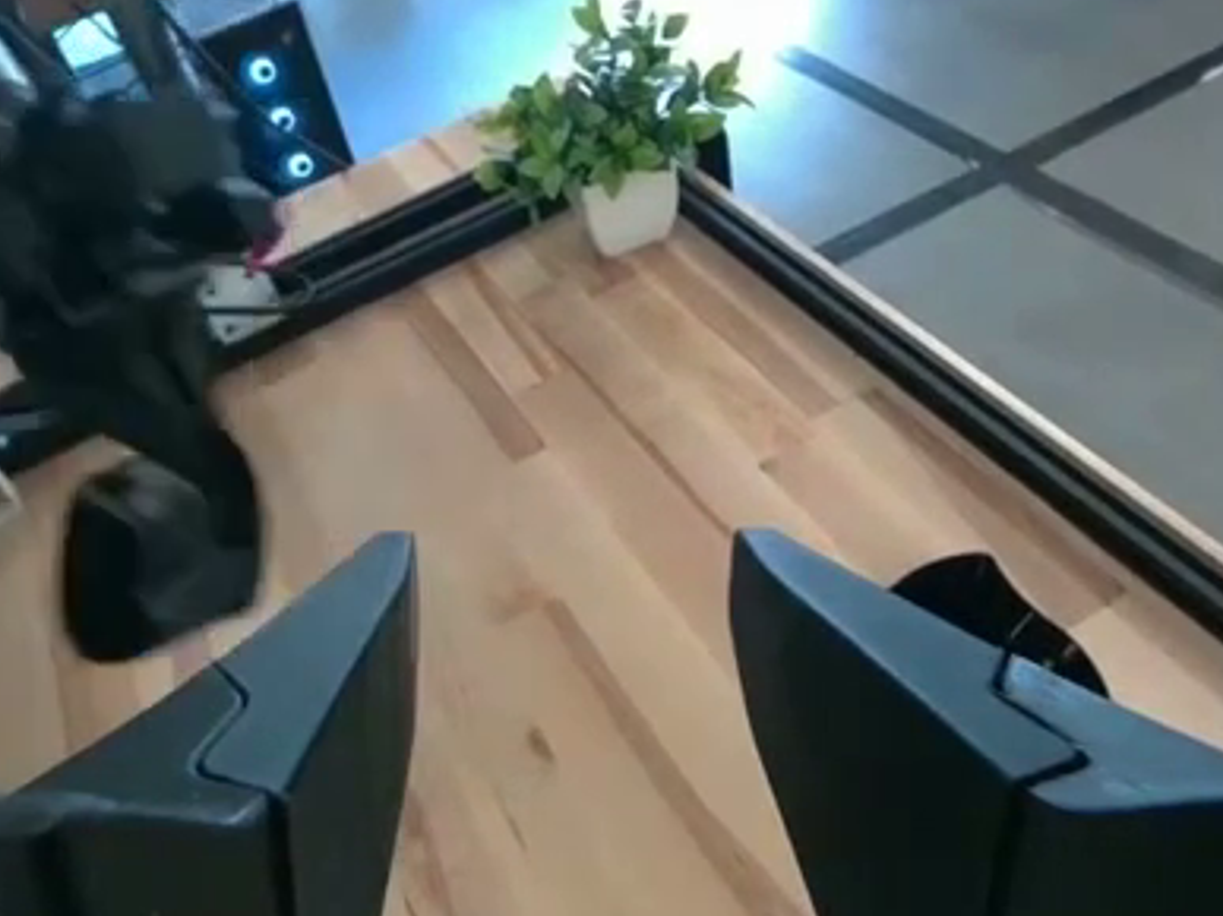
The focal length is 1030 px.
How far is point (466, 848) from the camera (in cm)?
45.2
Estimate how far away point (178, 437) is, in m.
0.37
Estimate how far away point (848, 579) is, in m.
0.09
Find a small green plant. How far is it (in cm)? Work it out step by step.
Position in the image: (592, 127)
Endpoints: (539, 200), (686, 23)
Size in pixels = √((686 - 539)² + (200 - 23)²) = 230 px
Actual size ≈ 15.0 cm
Depth = focal length · actual size / size in pixels = 1030 · 15.0 / 230 = 67.2 cm
